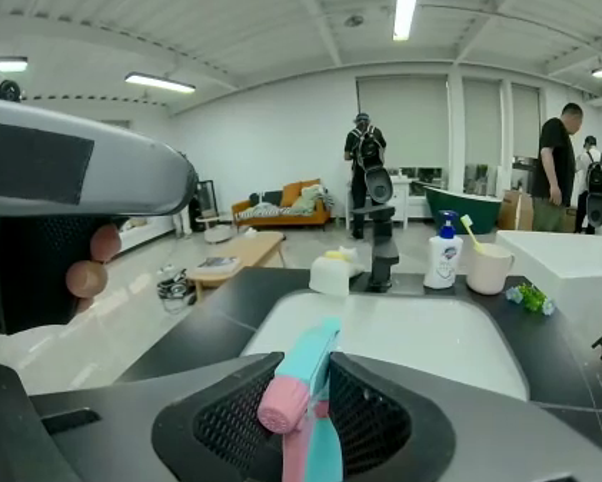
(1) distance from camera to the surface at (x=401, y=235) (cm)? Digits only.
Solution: 285
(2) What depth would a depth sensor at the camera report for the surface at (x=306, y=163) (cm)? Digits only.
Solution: 356
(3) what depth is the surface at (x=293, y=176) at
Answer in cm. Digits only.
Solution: 368
